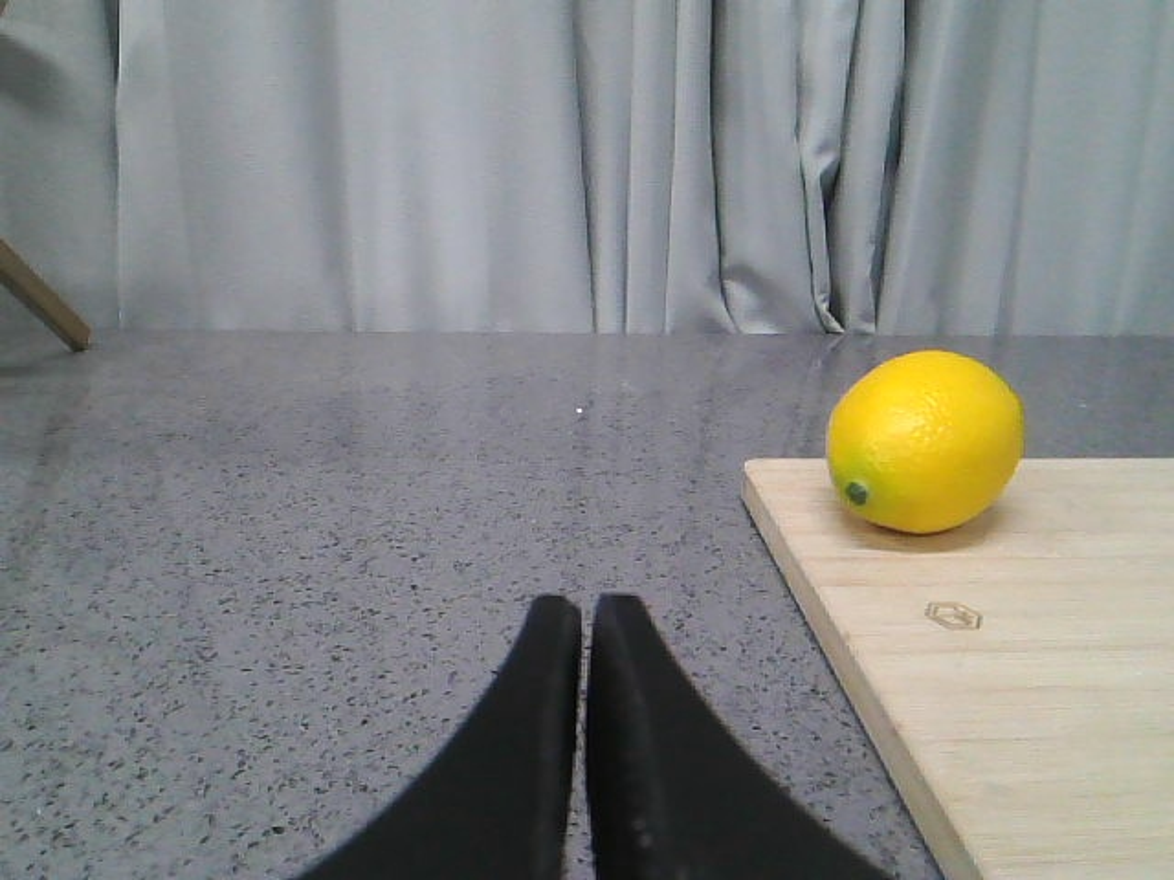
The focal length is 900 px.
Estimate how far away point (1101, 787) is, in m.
0.225
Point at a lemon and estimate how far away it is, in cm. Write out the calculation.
Location: (927, 442)
Edge pixels: (828, 442), (1022, 442)
Size in pixels = 1022 - 828 = 194 px
Real size: about 7.1 cm
Depth = focal length * real size / size in pixels = 900 * 7.1 / 194 = 32.9 cm
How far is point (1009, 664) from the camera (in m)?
0.274
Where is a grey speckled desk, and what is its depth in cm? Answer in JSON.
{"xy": [369, 516], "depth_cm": 40.7}
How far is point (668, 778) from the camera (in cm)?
7.4
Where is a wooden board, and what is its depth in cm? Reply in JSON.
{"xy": [1028, 681], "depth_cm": 26.6}
